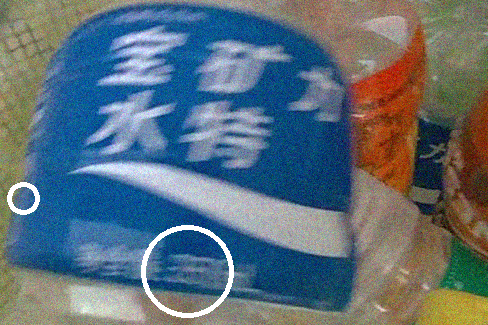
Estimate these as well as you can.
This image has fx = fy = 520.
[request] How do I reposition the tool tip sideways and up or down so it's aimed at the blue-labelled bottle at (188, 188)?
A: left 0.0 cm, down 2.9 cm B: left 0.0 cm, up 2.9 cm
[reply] B
